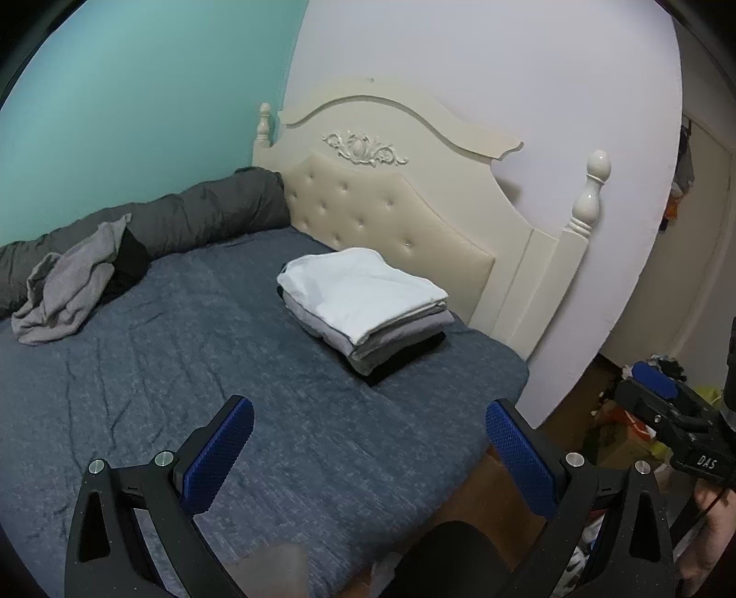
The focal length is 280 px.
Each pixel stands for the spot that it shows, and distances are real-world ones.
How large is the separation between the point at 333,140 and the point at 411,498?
106.5 cm

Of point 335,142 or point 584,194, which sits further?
point 335,142

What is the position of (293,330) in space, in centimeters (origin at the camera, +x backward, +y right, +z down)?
(-69.6, -18.8, 5.0)

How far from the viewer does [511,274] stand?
0.661 meters

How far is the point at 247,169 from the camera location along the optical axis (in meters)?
1.083

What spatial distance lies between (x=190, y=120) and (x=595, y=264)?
1.613 m

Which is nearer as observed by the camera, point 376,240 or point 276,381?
point 276,381

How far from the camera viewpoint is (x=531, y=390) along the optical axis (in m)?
0.778

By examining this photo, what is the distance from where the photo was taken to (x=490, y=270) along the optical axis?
0.701 metres

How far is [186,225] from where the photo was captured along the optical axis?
2.946ft

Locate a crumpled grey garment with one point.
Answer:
(69, 285)

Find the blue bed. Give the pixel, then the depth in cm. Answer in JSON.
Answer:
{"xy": [184, 368], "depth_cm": 53.0}

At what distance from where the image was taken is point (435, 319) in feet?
1.879

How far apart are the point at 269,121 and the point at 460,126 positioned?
104.2 cm

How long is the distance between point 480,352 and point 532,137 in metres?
0.590

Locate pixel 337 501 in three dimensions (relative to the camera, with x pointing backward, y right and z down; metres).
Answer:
(-0.359, -0.046, 0.290)

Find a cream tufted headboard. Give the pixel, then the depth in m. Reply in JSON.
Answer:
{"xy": [414, 193], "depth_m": 0.765}

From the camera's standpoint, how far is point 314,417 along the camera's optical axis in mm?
493

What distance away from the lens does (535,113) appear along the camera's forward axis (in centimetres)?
49.7

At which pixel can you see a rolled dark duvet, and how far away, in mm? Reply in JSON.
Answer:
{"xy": [184, 212], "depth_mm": 902}

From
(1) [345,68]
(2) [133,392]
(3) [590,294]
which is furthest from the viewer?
(1) [345,68]
